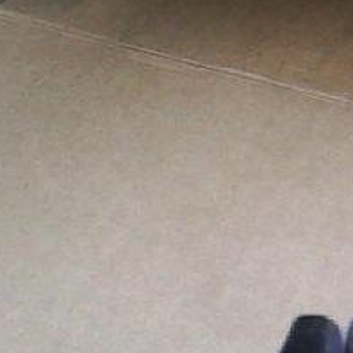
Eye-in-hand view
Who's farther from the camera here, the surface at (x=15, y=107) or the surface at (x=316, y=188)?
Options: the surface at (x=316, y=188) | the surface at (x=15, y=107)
the surface at (x=15, y=107)
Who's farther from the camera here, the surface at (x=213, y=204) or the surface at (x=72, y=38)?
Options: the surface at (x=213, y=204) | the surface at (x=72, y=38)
the surface at (x=72, y=38)
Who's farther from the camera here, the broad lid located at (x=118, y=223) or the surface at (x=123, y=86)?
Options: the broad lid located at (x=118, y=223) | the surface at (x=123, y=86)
the surface at (x=123, y=86)
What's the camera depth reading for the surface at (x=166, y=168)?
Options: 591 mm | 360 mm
360 mm
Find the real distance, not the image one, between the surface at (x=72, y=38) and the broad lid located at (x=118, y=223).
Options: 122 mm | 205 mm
122 mm
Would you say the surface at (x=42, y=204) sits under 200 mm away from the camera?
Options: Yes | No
No
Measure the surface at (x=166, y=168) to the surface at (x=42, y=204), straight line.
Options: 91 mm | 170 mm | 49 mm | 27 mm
49 mm
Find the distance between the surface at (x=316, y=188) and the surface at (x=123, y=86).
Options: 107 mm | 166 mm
107 mm
